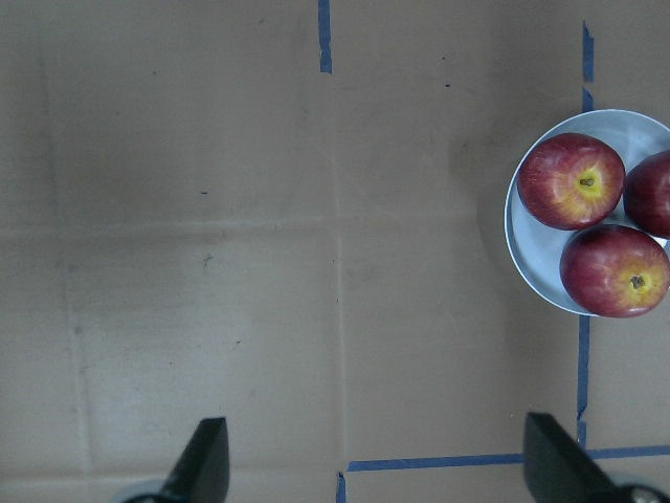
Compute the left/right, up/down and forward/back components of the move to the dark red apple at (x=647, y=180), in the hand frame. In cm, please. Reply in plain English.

Expressed in the hand's own frame, the displacement to the dark red apple at (x=647, y=180) is 24.1 cm right, 9.4 cm up and 24.4 cm forward.

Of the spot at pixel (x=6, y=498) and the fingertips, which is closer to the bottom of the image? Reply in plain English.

The spot at pixel (x=6, y=498) is closer to the bottom edge than the fingertips.

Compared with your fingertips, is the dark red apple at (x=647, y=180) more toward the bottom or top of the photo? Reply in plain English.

The dark red apple at (x=647, y=180) is closer to the top edge than the fingertips.

